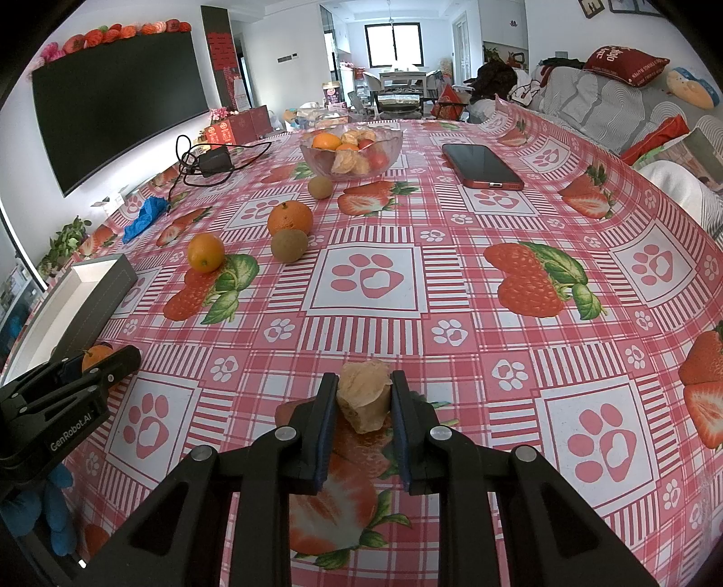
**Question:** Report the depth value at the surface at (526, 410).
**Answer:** Approx. 11.0 cm.

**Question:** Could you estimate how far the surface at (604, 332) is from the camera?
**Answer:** Approx. 12.8 cm.

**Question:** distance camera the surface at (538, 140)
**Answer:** Approx. 32.4 cm.

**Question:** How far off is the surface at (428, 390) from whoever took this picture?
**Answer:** Approx. 12.6 cm.

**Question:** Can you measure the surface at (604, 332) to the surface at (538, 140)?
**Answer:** Approx. 37.2 cm.

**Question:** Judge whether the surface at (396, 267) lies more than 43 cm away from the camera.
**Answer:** No.

